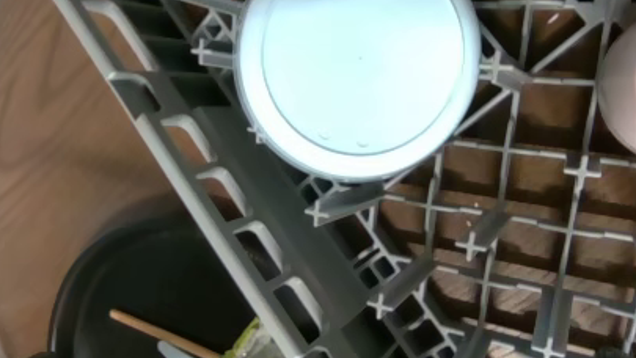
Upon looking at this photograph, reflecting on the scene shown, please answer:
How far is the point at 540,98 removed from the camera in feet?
0.910

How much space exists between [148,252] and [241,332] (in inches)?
4.22

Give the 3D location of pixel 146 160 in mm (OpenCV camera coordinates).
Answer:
(-142, -15, 427)

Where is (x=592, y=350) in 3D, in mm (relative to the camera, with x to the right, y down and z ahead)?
(156, 98, 281)

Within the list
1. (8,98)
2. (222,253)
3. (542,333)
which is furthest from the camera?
(8,98)

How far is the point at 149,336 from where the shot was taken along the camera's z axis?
445 mm

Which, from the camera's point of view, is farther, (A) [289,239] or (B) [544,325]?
(A) [289,239]

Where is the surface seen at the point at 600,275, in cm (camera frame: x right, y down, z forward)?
(15.6, 5.3, 27.4)

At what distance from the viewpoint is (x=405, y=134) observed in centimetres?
20.9

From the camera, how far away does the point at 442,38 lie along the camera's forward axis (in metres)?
0.201

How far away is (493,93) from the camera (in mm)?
285

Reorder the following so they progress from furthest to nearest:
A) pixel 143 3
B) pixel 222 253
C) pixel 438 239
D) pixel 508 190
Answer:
pixel 143 3 → pixel 438 239 → pixel 508 190 → pixel 222 253

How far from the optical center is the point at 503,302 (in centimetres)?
29.9

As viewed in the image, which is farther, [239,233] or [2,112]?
[2,112]

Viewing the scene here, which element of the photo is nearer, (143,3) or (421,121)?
(421,121)

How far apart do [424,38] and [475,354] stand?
0.171 metres

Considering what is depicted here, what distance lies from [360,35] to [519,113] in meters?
0.126

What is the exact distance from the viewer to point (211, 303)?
15.99 inches

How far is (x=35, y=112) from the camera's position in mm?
486

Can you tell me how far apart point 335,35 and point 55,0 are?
0.648 ft

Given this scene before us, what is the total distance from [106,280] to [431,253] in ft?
1.002

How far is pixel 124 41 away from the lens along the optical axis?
0.360 metres

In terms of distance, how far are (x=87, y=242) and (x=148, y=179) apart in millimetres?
105
